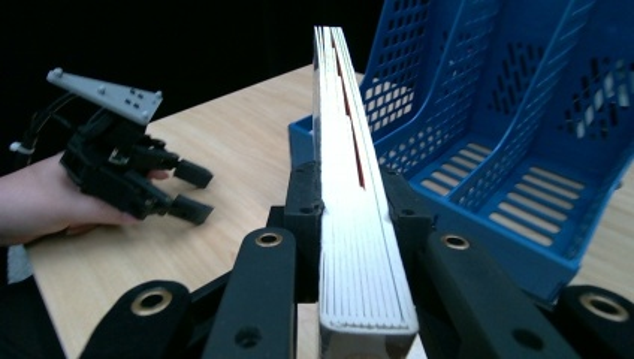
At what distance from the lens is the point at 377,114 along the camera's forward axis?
0.43 m

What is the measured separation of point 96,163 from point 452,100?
1.201ft

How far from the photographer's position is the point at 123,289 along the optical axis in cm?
28.2

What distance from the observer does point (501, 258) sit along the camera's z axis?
0.22 metres

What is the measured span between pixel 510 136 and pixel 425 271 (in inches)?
10.72

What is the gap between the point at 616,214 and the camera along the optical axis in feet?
1.12

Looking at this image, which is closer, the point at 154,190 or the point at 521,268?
the point at 521,268

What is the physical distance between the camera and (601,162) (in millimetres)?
363

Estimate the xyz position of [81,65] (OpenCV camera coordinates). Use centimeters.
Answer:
(-67.0, -32.6, 91.9)

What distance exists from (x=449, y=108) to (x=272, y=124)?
0.26 metres

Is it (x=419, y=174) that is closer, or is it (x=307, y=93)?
(x=419, y=174)

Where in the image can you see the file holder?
(510, 150)

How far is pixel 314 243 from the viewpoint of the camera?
0.08 m

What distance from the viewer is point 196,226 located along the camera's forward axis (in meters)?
0.34

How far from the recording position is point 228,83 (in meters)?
1.28

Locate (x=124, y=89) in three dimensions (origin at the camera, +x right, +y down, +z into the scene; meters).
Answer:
(-0.169, -0.080, 0.284)

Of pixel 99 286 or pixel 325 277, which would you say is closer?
pixel 325 277

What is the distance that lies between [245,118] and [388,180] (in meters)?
0.46
